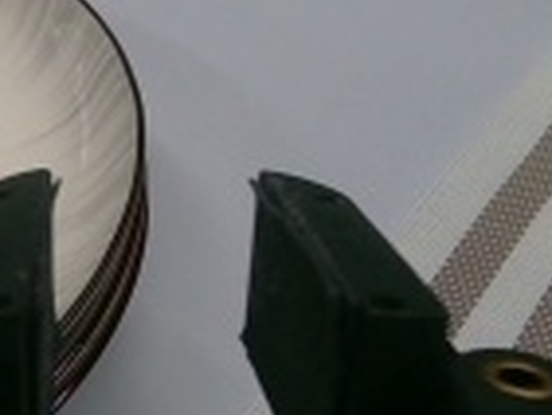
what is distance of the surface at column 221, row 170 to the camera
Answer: 23.5 centimetres.
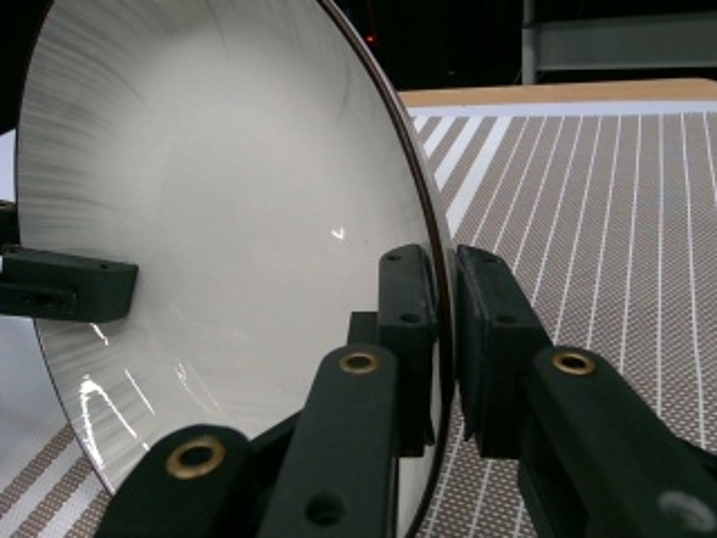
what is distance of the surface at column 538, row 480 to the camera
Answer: 6.8 centimetres.
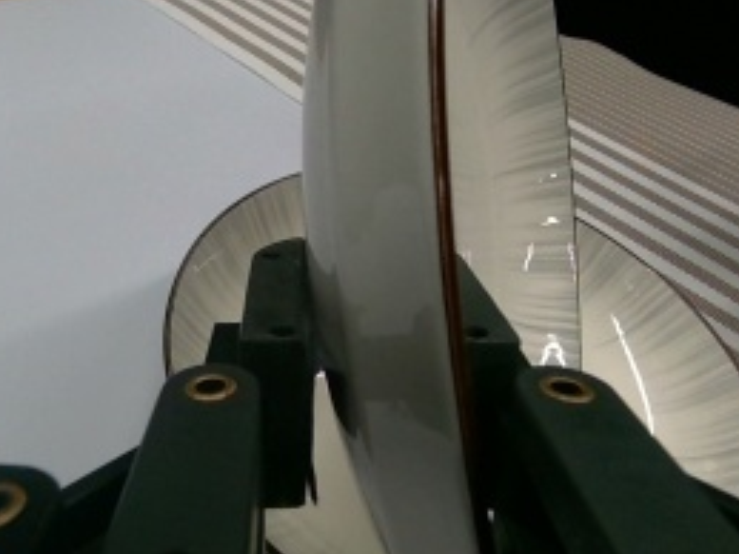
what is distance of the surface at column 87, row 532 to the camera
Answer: 6.2 centimetres.
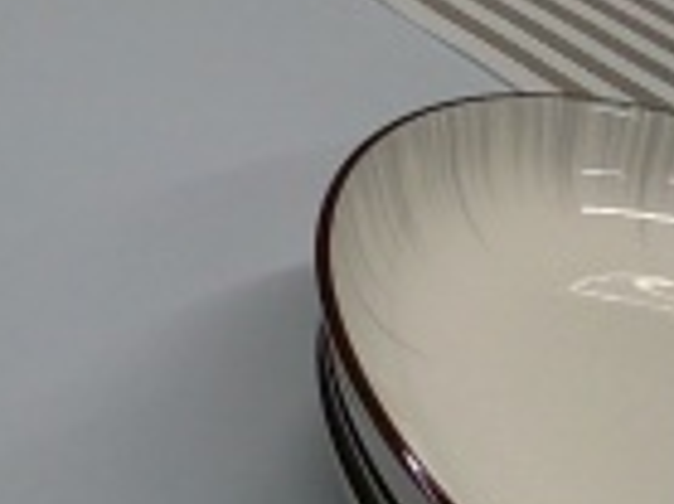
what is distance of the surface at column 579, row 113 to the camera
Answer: 26.3 centimetres.
